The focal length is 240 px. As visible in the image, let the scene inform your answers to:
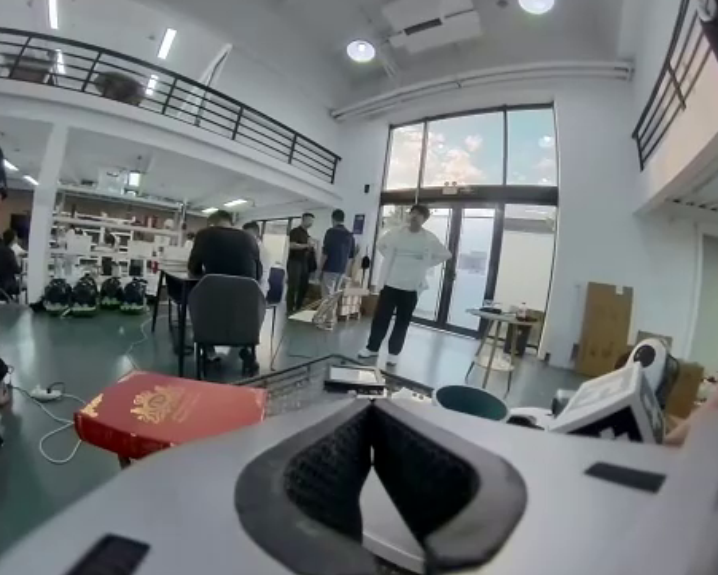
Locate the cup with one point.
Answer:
(470, 398)

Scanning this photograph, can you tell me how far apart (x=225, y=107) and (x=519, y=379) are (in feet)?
18.958

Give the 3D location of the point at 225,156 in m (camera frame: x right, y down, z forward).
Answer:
(-2.129, -2.068, 3.252)

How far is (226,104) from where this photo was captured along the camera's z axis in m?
3.271

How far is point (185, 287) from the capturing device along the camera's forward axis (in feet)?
4.745

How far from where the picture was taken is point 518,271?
3.469 metres

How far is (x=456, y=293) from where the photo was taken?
4075 mm

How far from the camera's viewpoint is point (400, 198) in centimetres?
471.0

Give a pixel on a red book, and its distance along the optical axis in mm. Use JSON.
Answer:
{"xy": [167, 413], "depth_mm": 269}

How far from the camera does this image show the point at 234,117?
347.7 centimetres

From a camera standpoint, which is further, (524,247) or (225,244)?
(524,247)

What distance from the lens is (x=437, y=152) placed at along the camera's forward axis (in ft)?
14.014

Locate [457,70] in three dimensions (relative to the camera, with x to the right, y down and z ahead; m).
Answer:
(1.842, -4.076, 3.380)

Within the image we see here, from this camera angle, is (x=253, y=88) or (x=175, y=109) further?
(x=253, y=88)

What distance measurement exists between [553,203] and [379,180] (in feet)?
10.823

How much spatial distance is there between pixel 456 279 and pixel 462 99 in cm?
349.1

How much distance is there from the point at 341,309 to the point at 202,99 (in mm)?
4141

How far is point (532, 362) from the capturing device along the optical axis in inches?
114.60
